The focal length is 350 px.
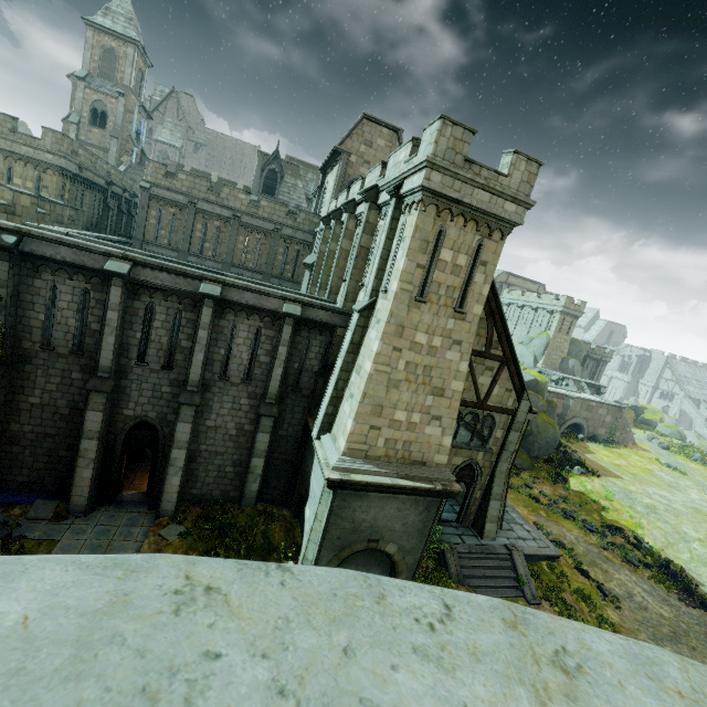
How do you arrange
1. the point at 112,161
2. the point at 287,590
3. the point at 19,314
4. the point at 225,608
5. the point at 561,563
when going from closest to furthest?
the point at 225,608 < the point at 287,590 < the point at 19,314 < the point at 561,563 < the point at 112,161

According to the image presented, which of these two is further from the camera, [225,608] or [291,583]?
[291,583]

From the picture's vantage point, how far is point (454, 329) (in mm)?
12805

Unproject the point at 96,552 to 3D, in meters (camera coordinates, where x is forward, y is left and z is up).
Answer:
(12.64, 9.18, -7.13)

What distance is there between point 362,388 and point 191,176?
23570 millimetres

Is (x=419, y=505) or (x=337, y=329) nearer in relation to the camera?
(x=419, y=505)

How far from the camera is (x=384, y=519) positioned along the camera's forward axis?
13102mm

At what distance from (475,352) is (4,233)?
59.4 ft

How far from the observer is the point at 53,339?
1338 centimetres

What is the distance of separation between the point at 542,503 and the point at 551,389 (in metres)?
21.0

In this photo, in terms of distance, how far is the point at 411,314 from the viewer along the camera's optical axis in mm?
12234

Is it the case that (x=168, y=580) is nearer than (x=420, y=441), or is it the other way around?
(x=168, y=580)

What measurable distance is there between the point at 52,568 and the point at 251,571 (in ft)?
2.03

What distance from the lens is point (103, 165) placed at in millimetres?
29062

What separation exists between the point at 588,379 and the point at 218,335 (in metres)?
56.9

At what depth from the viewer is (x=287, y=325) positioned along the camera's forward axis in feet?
49.4

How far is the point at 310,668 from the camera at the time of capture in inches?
40.8

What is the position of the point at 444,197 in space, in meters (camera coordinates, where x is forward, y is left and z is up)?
(11.34, -2.92, 5.01)

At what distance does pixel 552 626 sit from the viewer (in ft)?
4.70

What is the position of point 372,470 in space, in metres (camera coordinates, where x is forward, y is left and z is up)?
(12.50, -0.68, -4.12)

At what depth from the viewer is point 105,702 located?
33.2 inches

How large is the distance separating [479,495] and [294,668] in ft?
63.6

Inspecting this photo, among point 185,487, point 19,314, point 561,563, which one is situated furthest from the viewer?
point 561,563
